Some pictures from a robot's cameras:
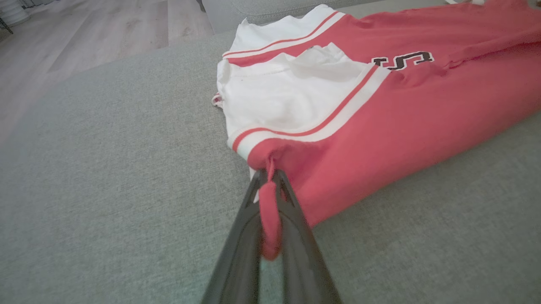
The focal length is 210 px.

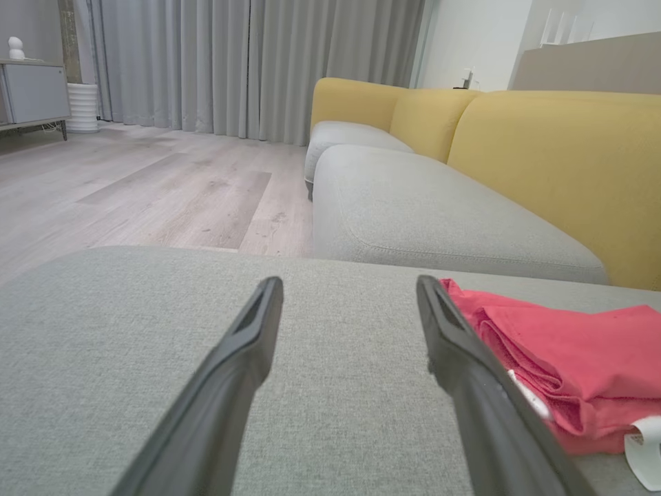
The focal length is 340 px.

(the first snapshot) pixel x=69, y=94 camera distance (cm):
25.4
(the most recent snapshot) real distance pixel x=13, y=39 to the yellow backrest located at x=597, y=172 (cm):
308.9
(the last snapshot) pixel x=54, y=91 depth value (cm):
220.6
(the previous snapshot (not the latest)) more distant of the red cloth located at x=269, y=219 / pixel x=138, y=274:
pixel x=138, y=274
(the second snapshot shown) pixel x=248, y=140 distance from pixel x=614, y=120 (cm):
311.4
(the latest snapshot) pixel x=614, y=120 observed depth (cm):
73.2
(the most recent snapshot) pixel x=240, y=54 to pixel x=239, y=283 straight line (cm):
353.2
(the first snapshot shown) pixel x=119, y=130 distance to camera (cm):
18.6
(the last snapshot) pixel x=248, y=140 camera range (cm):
338.3
